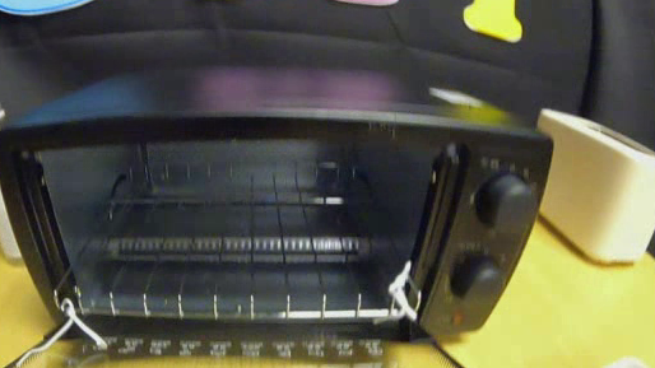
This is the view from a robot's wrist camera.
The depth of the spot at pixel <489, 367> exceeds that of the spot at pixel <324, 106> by fifty-two millimetres.
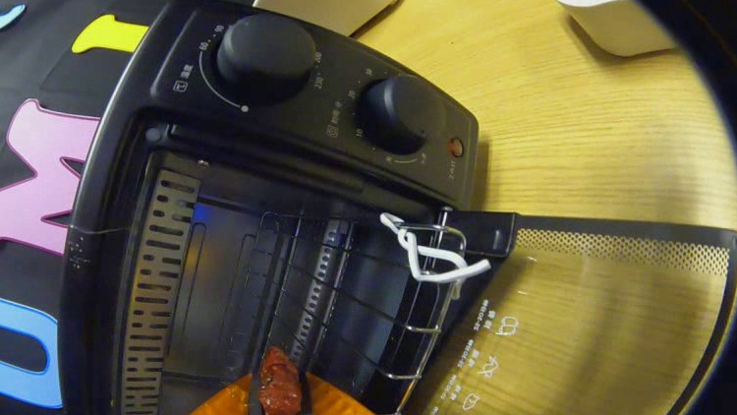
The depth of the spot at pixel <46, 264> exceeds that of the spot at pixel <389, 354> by two hundred thirty-one millimetres.
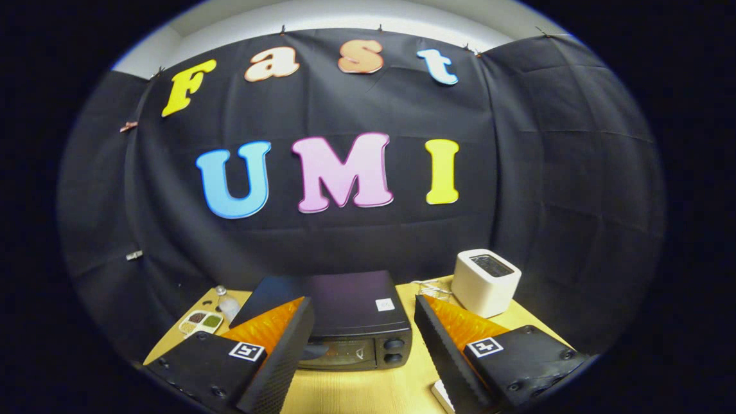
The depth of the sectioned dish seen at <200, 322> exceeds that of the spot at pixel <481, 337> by three hundred forty-two millimetres.
